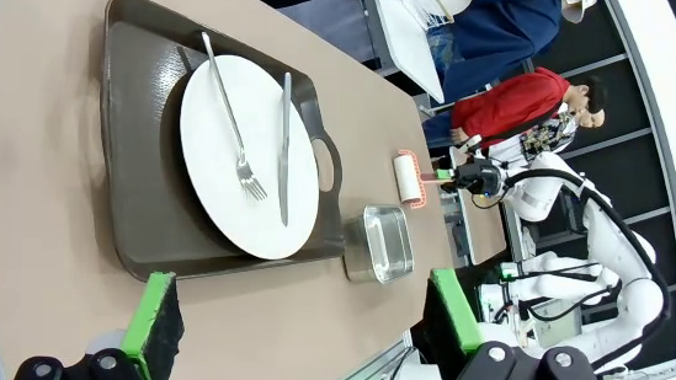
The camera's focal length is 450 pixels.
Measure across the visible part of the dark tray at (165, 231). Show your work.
Physical span ≈ 28.0 cm
Edge pixels: (209, 28), (233, 271)
Span in pixels = sqrt((233 - 209)^2 + (271 - 28)^2) = 244 px
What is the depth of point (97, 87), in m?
0.393
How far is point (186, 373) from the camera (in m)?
0.383
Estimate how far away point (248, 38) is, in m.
0.632
